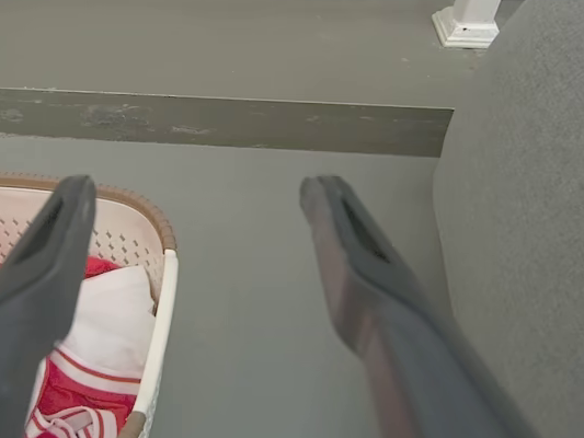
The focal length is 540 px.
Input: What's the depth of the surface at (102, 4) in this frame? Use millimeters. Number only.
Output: 715
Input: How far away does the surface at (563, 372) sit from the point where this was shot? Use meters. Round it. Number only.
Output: 0.27
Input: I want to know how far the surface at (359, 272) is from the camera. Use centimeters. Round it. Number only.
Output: 9
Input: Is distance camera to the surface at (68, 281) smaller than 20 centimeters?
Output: Yes.
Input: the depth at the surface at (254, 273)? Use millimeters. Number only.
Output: 538
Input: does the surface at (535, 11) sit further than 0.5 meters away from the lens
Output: No.
